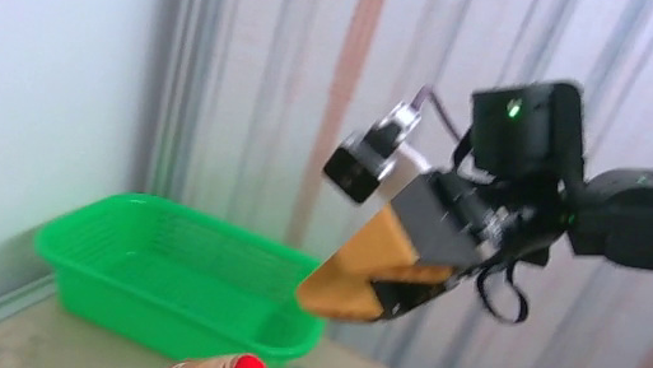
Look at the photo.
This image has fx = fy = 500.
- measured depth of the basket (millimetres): 792
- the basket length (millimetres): 371
